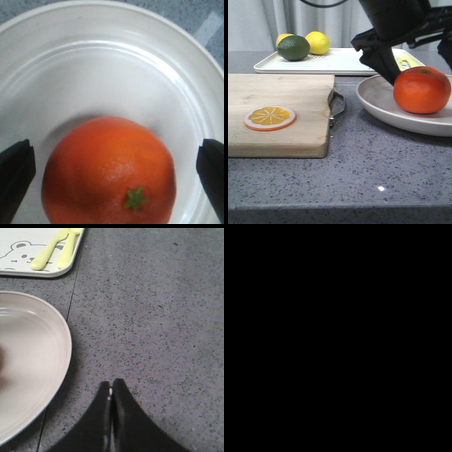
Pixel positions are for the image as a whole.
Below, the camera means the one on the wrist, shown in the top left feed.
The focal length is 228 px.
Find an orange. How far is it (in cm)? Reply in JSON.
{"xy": [108, 171], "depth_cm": 9.7}
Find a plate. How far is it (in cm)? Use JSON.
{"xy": [106, 69], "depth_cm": 16.5}
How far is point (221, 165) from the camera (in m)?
0.082
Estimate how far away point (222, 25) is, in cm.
20.9
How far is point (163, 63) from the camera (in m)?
0.172
